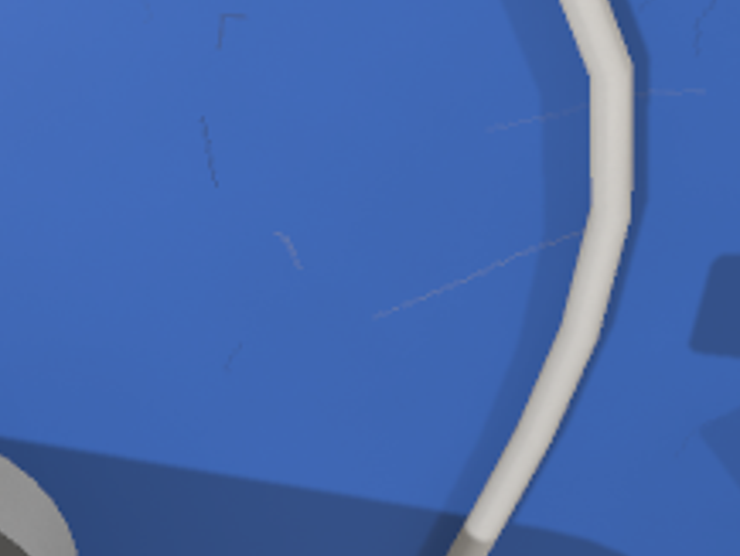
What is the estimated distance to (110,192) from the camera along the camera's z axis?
184 mm

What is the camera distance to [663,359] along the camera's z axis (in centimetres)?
20.8

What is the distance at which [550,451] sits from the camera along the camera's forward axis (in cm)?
21.6

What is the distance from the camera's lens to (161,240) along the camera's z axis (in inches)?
7.44

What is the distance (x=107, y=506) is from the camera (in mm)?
214
